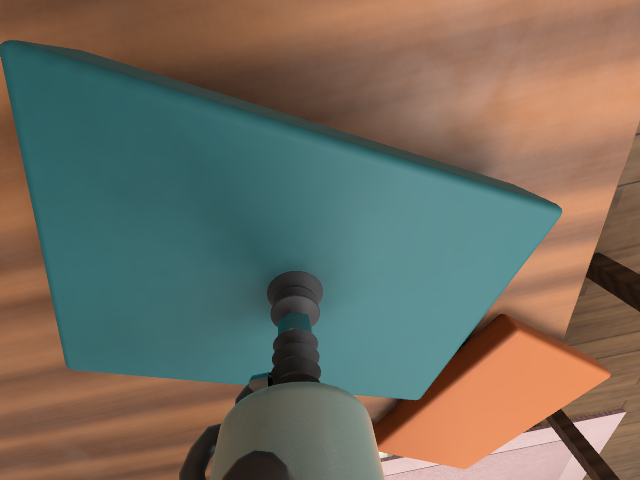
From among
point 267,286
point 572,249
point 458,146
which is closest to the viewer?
point 267,286

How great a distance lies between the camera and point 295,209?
10.3 cm

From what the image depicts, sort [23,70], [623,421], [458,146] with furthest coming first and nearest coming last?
[623,421]
[458,146]
[23,70]

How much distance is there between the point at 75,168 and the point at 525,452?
2240mm

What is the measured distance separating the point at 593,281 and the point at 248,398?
1193mm

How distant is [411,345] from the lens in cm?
14.8

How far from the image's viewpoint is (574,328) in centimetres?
107.2

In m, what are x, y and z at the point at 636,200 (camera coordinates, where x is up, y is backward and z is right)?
(0.116, -0.806, 0.928)

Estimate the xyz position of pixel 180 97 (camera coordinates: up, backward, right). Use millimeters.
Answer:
(43, -83, -42)

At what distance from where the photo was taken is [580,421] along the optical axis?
1412 millimetres

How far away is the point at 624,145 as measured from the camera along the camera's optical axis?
154mm

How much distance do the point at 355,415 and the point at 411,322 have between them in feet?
0.279

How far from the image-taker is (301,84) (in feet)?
0.413

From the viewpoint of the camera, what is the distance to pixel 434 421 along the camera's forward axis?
24.5 centimetres

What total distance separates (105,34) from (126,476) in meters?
0.387

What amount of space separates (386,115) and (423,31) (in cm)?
3.6

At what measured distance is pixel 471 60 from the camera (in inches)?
5.01

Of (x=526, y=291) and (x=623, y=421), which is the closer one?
(x=526, y=291)

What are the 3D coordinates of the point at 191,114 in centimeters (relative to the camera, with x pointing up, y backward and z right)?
(3.8, -8.4, -3.9)

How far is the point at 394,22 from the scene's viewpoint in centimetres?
11.8

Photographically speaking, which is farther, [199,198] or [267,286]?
[267,286]

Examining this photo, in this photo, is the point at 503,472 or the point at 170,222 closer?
the point at 170,222

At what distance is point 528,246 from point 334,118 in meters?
0.106
